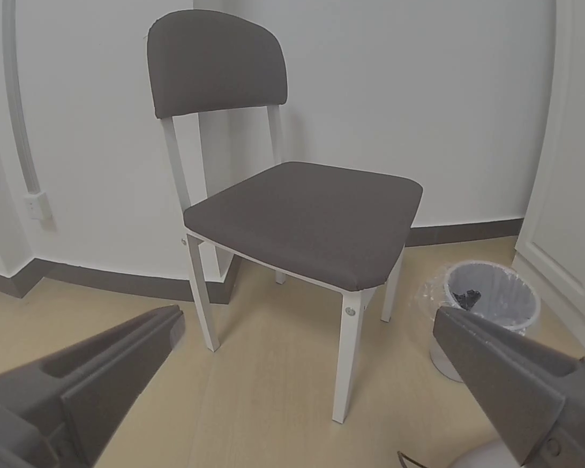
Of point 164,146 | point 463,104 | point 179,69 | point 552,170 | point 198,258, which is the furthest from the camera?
point 463,104

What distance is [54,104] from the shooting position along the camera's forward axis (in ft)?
1.90

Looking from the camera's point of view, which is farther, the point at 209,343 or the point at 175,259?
the point at 175,259

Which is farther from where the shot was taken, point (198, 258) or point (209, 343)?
point (209, 343)

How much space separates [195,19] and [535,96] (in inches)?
47.63

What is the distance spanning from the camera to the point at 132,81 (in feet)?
1.81

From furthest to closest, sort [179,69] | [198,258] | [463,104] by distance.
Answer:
[463,104], [198,258], [179,69]

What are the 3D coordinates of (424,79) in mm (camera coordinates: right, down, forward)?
(445, -502, 766)

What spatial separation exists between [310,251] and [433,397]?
0.53 meters

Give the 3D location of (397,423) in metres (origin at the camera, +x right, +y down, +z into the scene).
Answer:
(0.222, 0.431, 0.544)

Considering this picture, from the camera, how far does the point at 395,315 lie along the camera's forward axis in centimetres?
82.3

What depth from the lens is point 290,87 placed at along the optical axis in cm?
80.0

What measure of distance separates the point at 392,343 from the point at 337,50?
889 mm

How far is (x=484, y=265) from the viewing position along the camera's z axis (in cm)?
61.9

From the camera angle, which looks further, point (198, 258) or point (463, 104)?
point (463, 104)

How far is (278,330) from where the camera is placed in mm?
798

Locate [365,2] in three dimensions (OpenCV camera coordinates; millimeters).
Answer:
(224, -704, 643)

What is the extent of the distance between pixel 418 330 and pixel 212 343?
1.879 ft

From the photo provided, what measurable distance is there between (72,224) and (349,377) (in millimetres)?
916

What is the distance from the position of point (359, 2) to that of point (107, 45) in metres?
0.74

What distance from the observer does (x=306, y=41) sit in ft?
2.36

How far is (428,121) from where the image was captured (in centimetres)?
84.3

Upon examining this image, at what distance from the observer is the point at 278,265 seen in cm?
39.1
